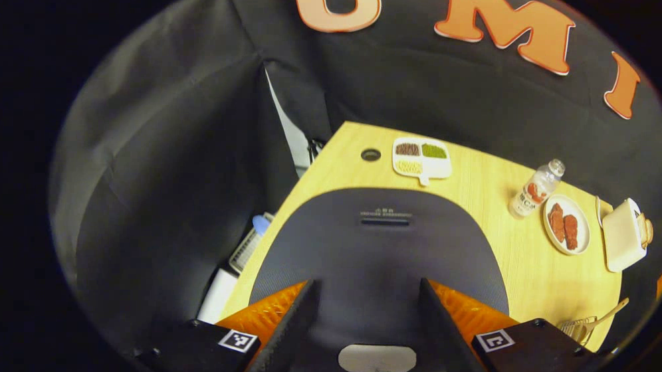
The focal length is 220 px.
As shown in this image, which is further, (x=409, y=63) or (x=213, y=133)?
(x=213, y=133)

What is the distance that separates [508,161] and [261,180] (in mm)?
1137

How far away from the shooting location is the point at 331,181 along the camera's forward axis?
0.579m

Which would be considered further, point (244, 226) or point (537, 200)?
point (244, 226)

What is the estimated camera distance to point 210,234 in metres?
0.833

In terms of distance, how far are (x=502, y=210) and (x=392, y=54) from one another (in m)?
0.574

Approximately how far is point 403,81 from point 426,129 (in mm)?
210

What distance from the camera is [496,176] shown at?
464 mm

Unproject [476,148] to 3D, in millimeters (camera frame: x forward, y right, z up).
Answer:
(581, 481, 156)

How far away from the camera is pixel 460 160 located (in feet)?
1.735

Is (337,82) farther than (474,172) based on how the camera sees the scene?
Yes

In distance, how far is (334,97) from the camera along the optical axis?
81.2cm

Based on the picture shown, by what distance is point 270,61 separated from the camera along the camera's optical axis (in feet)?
2.429

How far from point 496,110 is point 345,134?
51.2 centimetres

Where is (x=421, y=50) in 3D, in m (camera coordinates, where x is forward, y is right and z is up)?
(0.426, 0.220, 0.426)

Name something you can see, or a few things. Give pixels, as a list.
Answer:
- wooden spoon (610, 310)
- chopstick holder (571, 325)

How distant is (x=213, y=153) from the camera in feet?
2.403

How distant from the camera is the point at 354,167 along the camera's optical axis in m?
0.602
